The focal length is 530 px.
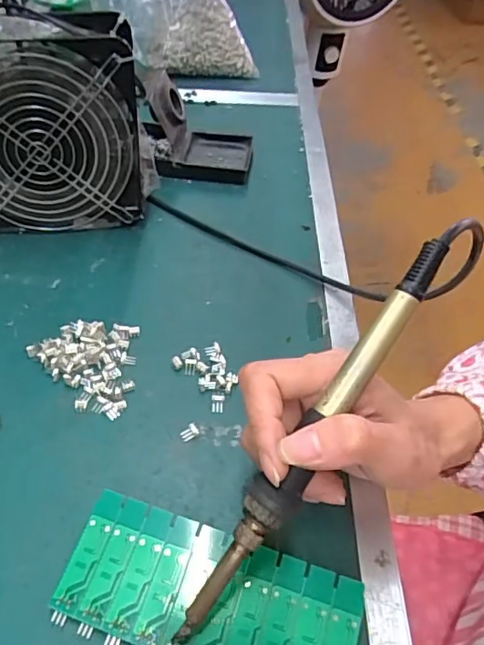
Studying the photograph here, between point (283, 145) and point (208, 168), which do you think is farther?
point (283, 145)

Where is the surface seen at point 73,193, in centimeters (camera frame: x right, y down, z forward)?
(-13.6, -10.3, 41.8)

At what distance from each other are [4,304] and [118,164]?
0.14 meters

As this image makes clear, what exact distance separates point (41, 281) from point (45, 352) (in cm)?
7.9

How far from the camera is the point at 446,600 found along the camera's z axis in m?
0.40

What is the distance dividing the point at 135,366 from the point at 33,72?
20.9 centimetres

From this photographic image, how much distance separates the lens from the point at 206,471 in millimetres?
306

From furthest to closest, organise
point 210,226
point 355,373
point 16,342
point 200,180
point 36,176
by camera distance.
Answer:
point 200,180 → point 210,226 → point 36,176 → point 16,342 → point 355,373

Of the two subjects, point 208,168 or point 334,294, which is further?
point 208,168

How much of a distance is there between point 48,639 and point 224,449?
13.7 centimetres

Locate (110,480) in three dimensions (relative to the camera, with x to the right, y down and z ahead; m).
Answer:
(-0.076, 0.091, 0.295)

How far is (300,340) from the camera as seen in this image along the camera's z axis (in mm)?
385

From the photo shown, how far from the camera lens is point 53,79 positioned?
0.36m

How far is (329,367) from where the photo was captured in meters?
0.25

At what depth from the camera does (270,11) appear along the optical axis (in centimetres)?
95.3

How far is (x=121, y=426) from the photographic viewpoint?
32.1 cm

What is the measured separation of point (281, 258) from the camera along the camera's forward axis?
0.44 meters

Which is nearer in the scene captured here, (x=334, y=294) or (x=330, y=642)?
(x=330, y=642)

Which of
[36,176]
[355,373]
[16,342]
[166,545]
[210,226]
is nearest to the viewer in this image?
[355,373]

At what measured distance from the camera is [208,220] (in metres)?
0.47

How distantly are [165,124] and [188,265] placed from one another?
0.513ft

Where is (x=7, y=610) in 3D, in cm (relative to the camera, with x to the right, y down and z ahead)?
(-11.4, 14.1, 23.9)

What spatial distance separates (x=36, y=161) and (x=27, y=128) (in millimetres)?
25
